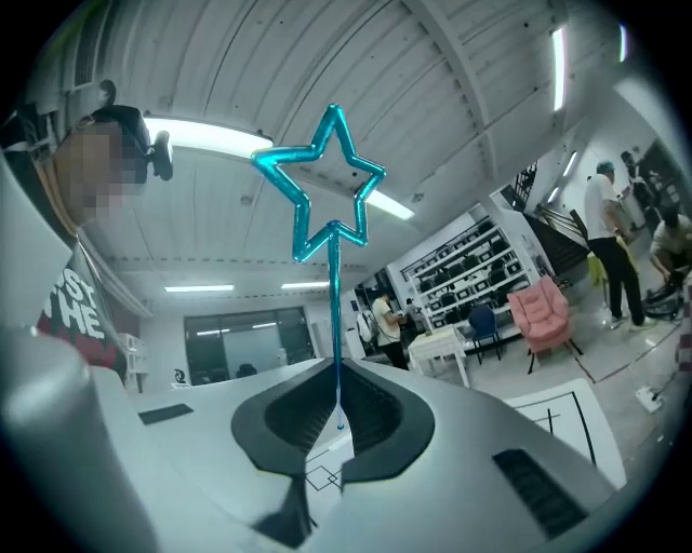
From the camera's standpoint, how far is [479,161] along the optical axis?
6.249ft

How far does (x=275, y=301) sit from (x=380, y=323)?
3550 millimetres

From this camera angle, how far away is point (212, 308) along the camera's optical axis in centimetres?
360.0

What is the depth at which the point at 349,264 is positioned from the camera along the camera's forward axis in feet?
13.69

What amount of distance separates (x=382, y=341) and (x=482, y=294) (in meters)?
1.93

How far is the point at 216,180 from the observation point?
4.182 feet

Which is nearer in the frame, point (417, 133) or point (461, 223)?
point (417, 133)

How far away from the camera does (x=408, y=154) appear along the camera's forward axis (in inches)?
66.42

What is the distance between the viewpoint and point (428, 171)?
1997 mm

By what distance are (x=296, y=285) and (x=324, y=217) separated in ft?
5.78

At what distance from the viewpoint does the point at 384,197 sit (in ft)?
5.93

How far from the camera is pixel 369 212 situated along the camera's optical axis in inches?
95.20

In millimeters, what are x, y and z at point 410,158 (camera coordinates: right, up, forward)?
(843, 1529, 1739)

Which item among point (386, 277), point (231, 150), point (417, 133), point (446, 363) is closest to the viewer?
point (231, 150)

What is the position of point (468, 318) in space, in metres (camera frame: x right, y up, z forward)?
(2.035, -0.664, 2.267)

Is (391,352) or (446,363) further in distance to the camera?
(446,363)

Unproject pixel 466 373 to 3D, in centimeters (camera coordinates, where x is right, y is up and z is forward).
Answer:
(172.3, -135.1, 179.8)

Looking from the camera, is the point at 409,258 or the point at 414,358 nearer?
the point at 414,358

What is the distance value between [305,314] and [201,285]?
325.1 centimetres

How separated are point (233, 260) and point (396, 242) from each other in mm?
3453

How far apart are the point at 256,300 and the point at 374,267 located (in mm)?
3586

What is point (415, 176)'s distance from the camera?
80.78 inches

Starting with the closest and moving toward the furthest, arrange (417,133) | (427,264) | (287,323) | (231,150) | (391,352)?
(231,150), (417,133), (391,352), (427,264), (287,323)
